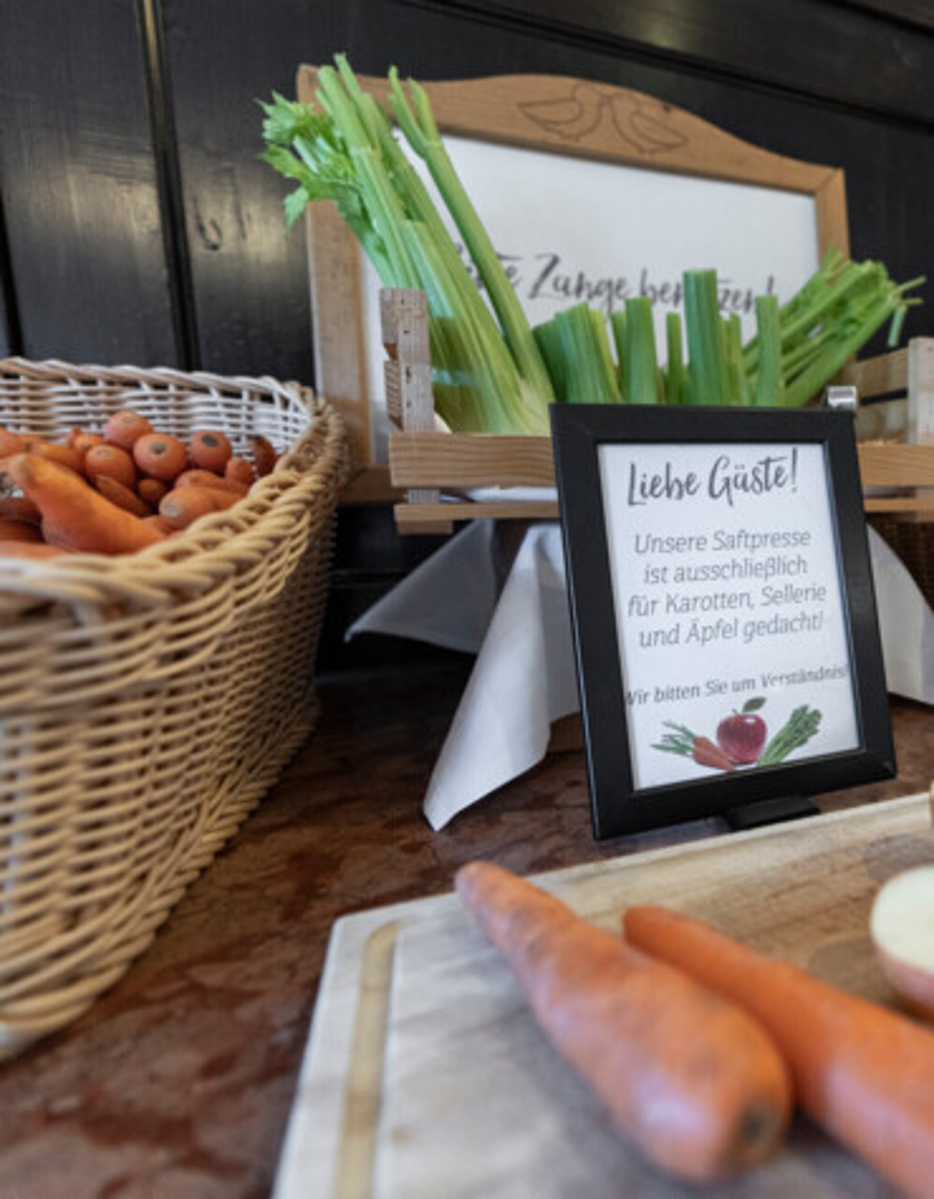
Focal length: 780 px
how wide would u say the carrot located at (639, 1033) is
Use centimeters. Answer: 4.6 cm
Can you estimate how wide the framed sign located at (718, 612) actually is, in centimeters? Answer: 16.3 cm
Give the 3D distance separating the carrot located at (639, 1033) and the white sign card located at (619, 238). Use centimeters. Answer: 70.8 cm
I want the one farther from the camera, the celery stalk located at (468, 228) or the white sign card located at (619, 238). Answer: The white sign card
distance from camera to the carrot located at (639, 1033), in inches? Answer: 10.0 in
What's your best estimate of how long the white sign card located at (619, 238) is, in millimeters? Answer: 439 mm
